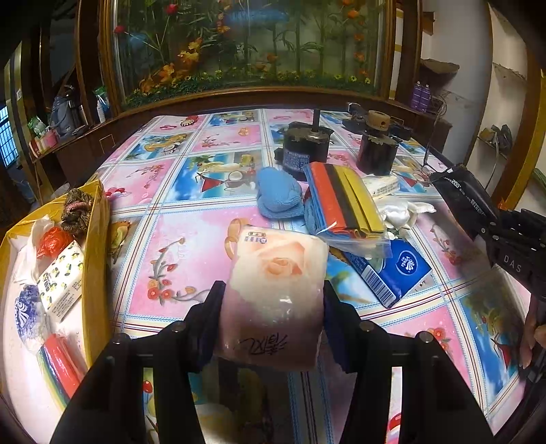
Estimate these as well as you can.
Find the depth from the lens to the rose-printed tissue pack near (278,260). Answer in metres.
0.109
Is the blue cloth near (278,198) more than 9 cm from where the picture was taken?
Yep
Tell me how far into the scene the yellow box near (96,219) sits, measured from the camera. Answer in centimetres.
16.5
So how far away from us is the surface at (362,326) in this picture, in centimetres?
7.4
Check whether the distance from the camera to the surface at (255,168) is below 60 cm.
Yep
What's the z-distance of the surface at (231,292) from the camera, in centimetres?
10.0
